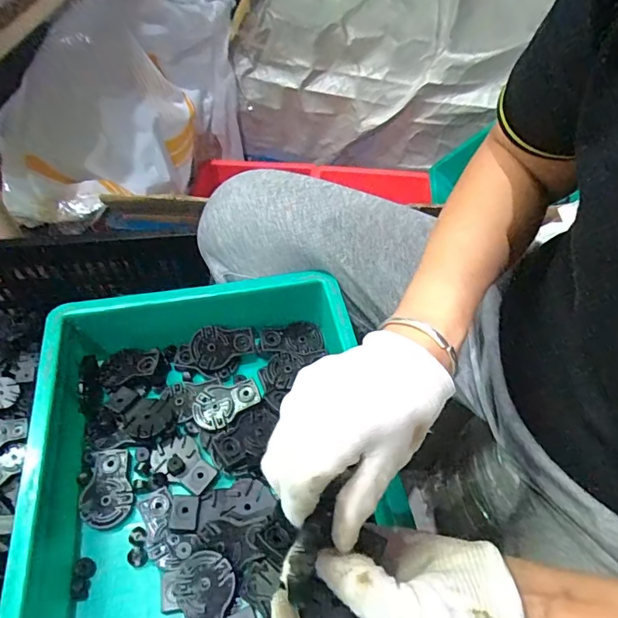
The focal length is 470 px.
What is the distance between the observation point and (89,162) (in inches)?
28.87

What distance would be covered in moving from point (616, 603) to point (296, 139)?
3.172 feet

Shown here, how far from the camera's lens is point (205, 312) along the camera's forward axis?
446 millimetres

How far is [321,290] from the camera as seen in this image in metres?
0.45

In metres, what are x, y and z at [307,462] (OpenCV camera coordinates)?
(-0.001, 0.080, 0.242)

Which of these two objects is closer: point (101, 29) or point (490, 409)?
point (490, 409)

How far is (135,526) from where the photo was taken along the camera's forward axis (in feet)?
1.22

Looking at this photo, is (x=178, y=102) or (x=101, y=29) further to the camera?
(x=178, y=102)

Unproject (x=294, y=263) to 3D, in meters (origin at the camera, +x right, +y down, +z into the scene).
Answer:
(-0.014, -0.043, 0.446)

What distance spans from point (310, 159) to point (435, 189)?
0.30 m

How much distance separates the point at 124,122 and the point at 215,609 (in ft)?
2.45

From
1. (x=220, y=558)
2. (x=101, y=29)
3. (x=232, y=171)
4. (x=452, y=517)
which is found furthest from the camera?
(x=232, y=171)

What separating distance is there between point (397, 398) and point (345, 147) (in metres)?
0.86

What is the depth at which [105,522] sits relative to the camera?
0.37 m

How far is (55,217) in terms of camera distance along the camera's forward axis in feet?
2.24

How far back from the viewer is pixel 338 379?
28.5 centimetres

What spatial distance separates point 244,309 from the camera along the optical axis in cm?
45.4

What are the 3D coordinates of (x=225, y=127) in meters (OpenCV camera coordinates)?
(-0.179, -0.389, 1.000)

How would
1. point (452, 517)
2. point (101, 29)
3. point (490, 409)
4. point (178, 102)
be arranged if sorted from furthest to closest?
point (178, 102) → point (101, 29) → point (452, 517) → point (490, 409)

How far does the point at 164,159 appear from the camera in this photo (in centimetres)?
80.9

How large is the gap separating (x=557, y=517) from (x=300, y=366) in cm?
24.0

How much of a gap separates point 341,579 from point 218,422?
20.5 cm
